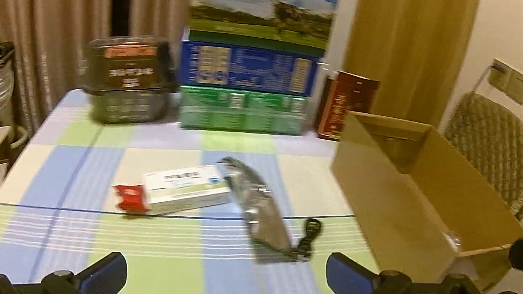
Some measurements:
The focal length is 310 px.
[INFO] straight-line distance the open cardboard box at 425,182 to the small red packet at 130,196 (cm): 58
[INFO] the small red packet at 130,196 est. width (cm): 4
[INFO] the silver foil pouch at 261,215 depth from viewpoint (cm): 39
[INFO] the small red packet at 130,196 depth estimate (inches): 17
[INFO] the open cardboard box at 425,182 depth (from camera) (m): 0.55
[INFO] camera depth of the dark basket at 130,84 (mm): 561
